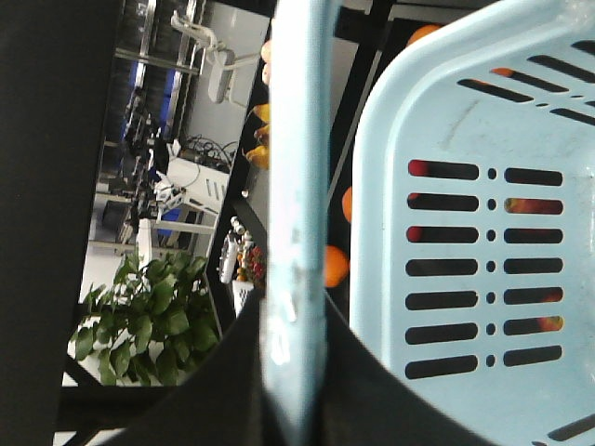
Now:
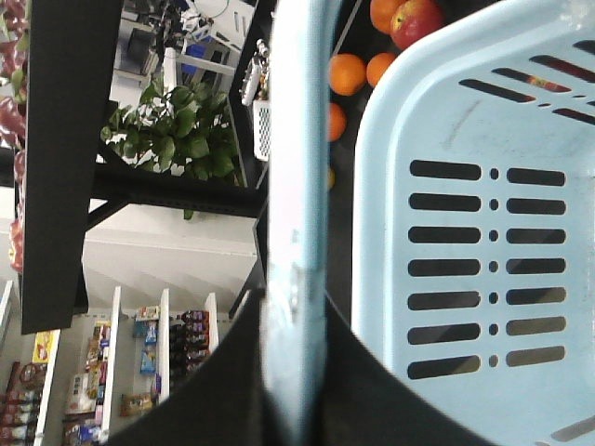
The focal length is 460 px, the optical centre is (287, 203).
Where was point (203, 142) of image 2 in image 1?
[182, 316]
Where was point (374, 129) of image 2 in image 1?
moved
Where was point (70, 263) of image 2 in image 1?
out of view
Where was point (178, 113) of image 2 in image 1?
[155, 288]
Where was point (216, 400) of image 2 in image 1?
on the gripper
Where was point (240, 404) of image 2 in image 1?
on the gripper
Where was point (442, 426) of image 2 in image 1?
on the gripper
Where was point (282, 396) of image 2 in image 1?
moved
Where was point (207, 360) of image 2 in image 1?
on the gripper
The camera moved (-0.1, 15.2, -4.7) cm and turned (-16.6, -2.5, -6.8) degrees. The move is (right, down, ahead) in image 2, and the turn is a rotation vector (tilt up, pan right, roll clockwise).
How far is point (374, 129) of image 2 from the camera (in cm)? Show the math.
In image 1: it moved, so can't triangulate
Depth ≈ 22.2 cm
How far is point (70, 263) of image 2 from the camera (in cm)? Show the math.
In image 1: out of view, so can't triangulate
Depth ≈ 92.1 cm
